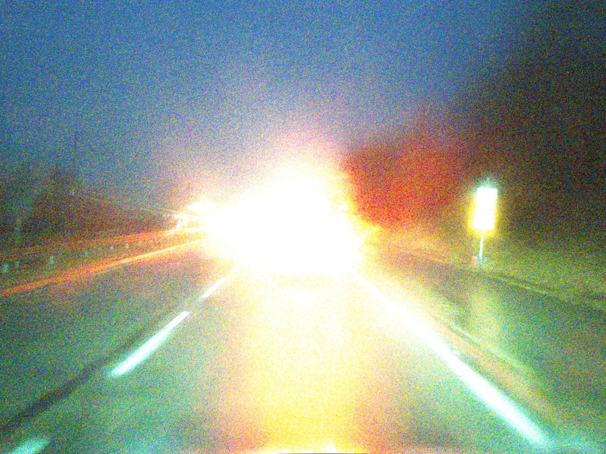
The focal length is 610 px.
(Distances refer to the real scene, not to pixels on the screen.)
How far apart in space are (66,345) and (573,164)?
16.5m

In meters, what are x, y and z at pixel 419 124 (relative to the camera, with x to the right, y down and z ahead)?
(8.24, -6.95, 43.10)

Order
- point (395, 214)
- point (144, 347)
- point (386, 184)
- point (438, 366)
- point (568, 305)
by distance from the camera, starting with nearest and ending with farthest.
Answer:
point (438, 366), point (144, 347), point (568, 305), point (395, 214), point (386, 184)

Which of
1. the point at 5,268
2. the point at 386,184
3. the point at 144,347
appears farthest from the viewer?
the point at 386,184

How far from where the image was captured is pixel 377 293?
1231 cm

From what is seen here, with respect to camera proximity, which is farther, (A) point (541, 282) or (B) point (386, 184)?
(B) point (386, 184)

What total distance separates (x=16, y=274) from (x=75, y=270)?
8.36 feet

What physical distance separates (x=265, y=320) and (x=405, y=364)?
296cm

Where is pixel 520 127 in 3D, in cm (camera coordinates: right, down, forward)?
(753, -329, 2087)

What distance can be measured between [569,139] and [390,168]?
3862 centimetres

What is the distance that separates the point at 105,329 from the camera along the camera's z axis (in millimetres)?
8158

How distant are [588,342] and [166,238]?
25419 mm

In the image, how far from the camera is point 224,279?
47.0 feet

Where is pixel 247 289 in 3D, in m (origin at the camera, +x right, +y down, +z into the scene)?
(-1.12, 1.22, 12.48)

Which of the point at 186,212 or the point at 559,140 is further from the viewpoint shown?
the point at 186,212

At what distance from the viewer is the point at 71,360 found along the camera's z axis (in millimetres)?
6514

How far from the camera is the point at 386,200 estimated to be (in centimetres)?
5736

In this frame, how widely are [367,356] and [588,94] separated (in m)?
15.1

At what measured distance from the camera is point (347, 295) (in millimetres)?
11830

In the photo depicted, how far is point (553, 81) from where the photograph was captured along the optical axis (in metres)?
20.0

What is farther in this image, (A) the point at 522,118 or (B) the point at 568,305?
(A) the point at 522,118

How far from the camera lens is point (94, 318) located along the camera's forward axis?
907 centimetres

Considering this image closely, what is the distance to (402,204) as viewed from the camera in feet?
154
